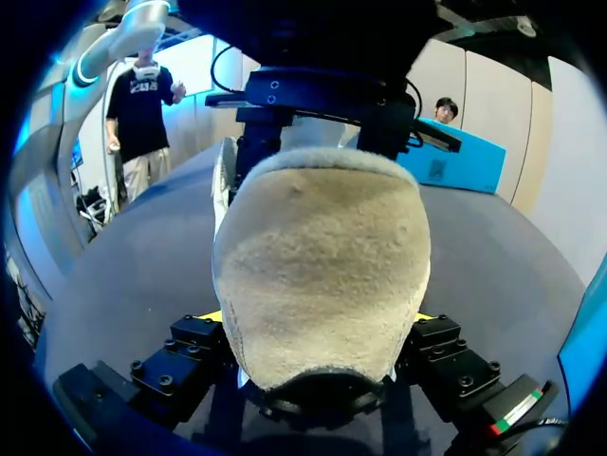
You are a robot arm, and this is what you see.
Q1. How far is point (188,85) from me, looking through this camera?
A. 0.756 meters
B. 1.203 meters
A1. B

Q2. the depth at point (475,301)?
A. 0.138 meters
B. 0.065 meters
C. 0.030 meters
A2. A

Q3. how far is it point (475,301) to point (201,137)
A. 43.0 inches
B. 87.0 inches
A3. B

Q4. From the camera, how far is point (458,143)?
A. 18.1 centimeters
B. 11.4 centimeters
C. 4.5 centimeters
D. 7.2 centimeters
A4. D

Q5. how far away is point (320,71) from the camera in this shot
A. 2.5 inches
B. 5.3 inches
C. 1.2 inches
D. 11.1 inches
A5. A

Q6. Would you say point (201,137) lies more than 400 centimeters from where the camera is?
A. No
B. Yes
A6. A

